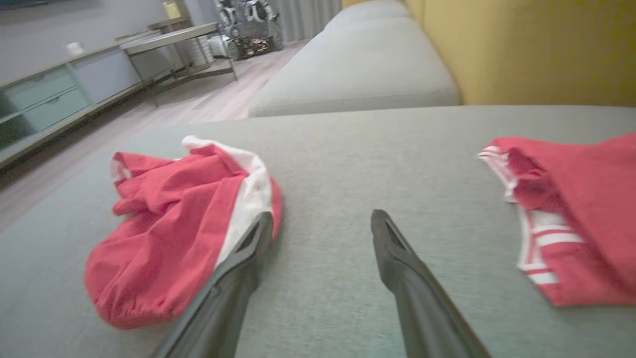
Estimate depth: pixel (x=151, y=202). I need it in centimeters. 23 cm
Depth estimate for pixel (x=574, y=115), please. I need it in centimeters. 32 cm
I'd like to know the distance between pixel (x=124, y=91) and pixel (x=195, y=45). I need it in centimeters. 115 cm
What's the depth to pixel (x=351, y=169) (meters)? 0.29 m
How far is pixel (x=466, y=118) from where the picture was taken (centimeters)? 35 cm
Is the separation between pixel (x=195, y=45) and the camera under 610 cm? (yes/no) yes
